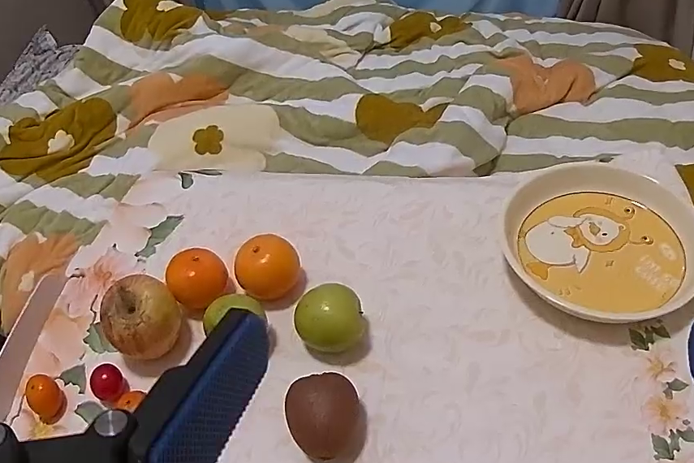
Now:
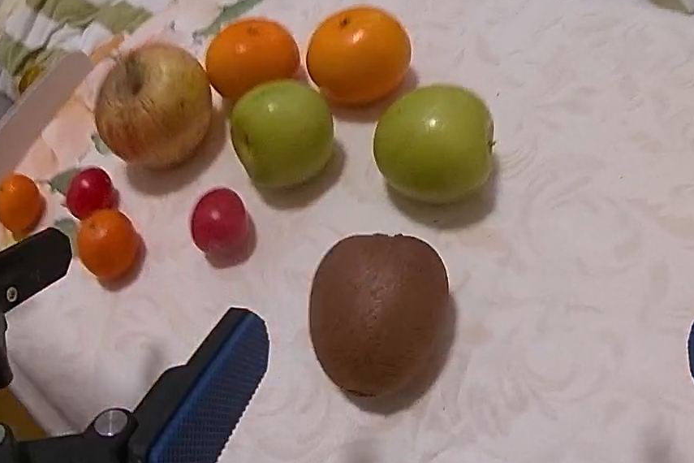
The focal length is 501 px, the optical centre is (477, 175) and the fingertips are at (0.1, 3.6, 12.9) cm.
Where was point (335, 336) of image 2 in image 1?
[305, 431]
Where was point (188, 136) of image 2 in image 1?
[172, 336]
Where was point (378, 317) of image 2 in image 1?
[326, 417]
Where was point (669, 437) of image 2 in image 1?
[498, 453]
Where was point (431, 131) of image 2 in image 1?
[327, 314]
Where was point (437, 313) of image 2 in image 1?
[355, 411]
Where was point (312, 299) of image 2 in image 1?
[287, 416]
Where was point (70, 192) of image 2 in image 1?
[91, 383]
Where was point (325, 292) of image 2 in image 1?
[294, 410]
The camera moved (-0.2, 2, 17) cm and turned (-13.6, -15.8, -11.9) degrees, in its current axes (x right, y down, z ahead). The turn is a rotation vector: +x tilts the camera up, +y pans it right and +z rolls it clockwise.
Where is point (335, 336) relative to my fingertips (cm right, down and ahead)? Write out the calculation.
Same point in image 1: (305, 431)
Lens distortion: too large to triangulate
Estimated depth ≈ 16.4 cm
Right of the camera ≈ -5.0 cm
Down from the camera ≈ 5.7 cm
Offset = (right, down, depth) − fingertips = (-5.0, 5.7, 16.4) − (0.1, 3.6, 12.9) = (-5.1, 2.1, 3.5) cm
If I closed now, would that point be between the fingertips? no
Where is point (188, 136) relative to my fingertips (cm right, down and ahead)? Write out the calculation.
Same point in image 1: (172, 336)
Lens distortion: too large to triangulate
Estimated depth ≈ 23.7 cm
Right of the camera ≈ -15.6 cm
Down from the camera ≈ -2.1 cm
Offset = (right, down, depth) − fingertips = (-15.6, -2.1, 23.7) − (0.1, 3.6, 12.9) = (-15.7, -5.7, 10.8) cm
If I closed now, would that point be between the fingertips? no
